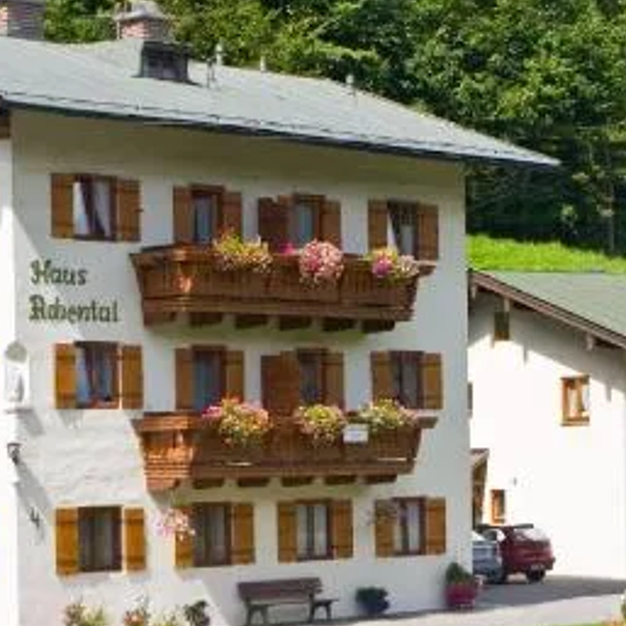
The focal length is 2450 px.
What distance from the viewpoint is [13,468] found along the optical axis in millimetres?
39795

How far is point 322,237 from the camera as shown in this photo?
4491 cm

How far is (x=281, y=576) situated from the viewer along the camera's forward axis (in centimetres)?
4342

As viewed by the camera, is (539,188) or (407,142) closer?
(407,142)

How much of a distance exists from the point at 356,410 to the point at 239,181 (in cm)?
471

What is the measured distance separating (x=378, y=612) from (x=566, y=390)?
10272mm

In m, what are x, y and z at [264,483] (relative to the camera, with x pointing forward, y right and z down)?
(43.01, -0.86, 3.00)

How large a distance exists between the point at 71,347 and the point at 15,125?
3.79 metres

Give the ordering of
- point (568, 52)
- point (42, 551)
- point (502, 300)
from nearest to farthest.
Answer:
point (42, 551), point (502, 300), point (568, 52)

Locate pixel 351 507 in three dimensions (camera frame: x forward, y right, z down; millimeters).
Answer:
(44659, 711, 3555)

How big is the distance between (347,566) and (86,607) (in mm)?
6277

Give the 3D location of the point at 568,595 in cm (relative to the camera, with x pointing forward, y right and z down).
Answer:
(4729, 494, 546)

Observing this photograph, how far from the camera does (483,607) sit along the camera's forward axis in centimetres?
4550

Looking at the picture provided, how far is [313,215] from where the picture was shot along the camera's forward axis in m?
44.9

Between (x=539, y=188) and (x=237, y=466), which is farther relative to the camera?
(x=539, y=188)

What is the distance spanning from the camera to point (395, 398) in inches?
1821

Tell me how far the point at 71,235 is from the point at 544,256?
1357 inches

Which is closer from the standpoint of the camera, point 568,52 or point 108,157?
point 108,157

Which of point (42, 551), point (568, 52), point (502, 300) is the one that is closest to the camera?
point (42, 551)

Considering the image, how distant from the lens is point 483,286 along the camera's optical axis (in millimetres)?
54465

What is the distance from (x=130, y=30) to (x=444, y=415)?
9668 millimetres

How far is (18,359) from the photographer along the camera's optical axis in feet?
131

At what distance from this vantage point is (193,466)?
1616 inches
